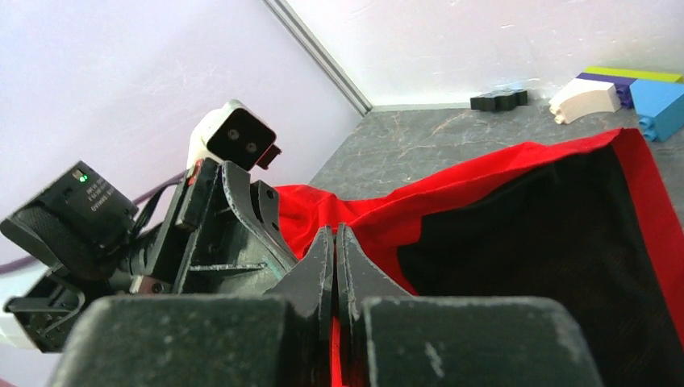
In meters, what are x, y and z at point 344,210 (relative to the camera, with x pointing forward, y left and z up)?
(0.541, -0.006, -0.025)

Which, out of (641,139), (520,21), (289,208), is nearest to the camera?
(641,139)

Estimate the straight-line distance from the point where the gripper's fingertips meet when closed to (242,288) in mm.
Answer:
70

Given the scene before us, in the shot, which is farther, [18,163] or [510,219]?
[18,163]

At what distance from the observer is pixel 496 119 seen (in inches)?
19.22

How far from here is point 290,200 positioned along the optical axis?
59.4 cm

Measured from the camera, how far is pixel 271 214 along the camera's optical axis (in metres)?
0.237

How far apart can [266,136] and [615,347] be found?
11.49 inches

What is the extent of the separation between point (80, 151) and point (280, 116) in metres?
0.400

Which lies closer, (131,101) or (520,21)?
(520,21)

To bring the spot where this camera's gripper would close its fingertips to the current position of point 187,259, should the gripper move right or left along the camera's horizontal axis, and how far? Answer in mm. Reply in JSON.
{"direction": "left", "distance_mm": 87}

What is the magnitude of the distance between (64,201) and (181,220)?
8.7 centimetres

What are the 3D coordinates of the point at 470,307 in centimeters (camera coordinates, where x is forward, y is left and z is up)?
(3.4, -1.3, -1.1)

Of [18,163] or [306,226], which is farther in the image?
[18,163]

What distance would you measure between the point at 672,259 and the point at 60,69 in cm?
87.6

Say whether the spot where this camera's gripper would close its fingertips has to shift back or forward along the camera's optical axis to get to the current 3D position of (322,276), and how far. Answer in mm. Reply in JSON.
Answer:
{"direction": "back", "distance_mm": 58}

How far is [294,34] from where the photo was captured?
781 millimetres

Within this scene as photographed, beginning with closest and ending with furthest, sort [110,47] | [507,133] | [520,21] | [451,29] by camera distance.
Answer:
[520,21] < [507,133] < [451,29] < [110,47]

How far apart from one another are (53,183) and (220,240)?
0.117 metres

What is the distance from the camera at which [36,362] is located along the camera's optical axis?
2.268 feet

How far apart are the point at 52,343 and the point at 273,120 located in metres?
0.610

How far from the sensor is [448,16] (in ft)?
1.555

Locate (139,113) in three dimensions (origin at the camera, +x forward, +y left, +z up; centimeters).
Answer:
(68.9, 40.0, 16.2)

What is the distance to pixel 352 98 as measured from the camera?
86.6cm

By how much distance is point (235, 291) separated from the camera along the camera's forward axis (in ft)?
0.614

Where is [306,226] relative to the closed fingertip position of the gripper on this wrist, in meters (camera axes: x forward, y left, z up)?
(0.410, 0.052, -0.035)

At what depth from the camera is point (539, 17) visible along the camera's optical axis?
0.389 metres
